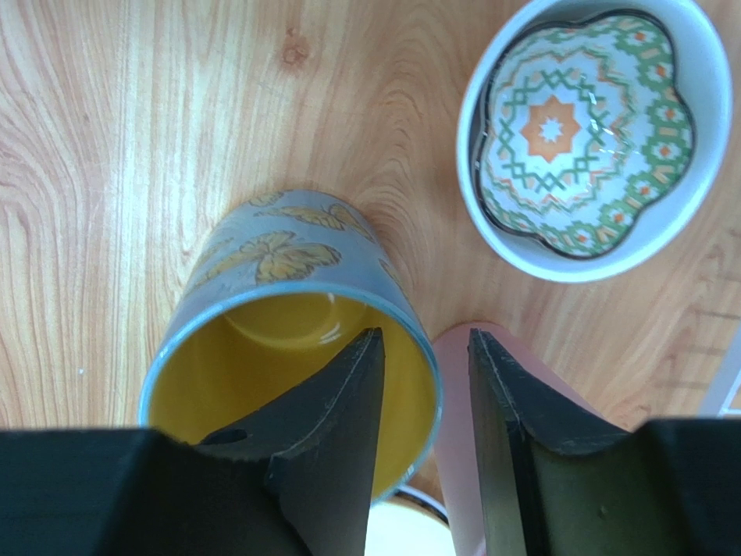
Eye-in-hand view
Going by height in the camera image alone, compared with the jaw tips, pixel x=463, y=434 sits lower.
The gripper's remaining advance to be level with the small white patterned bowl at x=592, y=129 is 12.3 cm.
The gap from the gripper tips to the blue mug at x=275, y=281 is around 4.7 cm.
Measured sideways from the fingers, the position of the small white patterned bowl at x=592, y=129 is 7.8 cm right.
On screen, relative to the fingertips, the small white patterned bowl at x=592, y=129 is higher.
